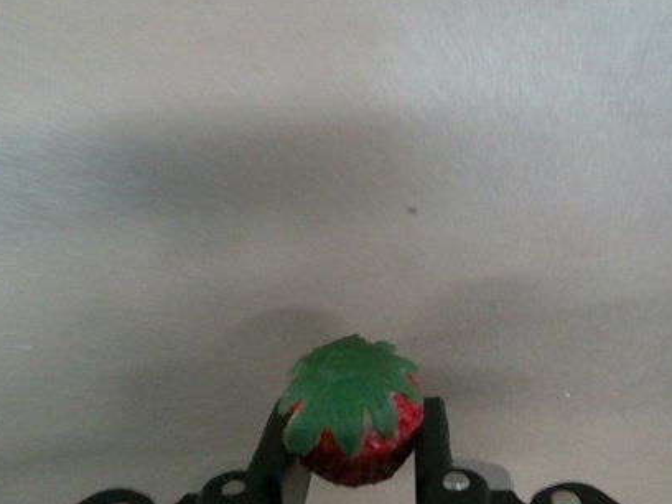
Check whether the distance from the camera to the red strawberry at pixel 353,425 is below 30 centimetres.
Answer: yep
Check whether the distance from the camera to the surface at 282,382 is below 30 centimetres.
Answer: yep
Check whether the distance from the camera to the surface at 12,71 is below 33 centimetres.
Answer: yep
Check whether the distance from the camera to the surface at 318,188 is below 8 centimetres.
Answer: nope
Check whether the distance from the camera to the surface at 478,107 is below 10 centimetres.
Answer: nope
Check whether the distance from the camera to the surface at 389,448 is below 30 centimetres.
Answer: yep
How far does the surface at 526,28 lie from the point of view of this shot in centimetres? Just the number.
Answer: 16.7
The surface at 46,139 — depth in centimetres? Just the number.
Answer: 18.8
